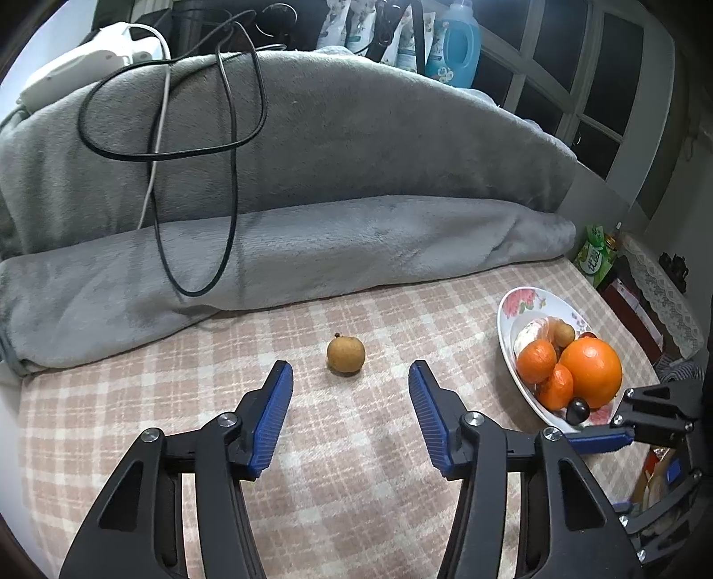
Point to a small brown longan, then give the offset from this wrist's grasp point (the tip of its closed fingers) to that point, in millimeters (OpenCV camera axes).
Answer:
[346, 354], offset (-3, 5, 53)

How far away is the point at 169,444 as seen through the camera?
6.2cm

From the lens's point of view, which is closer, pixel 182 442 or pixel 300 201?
pixel 182 442

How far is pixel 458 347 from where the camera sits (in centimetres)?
23.1

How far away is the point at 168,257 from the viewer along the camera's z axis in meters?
0.170

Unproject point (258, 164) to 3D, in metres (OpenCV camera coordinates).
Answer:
(-0.072, -0.102, 0.187)

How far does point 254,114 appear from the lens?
0.514 feet

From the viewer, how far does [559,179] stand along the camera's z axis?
0.336m

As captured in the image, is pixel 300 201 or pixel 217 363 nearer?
pixel 217 363

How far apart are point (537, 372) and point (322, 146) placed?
0.808ft

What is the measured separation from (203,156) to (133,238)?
85mm

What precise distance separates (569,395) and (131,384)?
350mm

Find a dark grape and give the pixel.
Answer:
(577, 410)

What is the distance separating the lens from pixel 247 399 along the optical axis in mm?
86

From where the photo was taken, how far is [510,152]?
0.269 meters

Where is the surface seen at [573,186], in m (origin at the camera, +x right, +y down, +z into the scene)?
(0.449, -0.220, 0.383)

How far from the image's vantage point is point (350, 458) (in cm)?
15.4

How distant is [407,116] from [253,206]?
0.156 m

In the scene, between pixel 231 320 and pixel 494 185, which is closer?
pixel 231 320
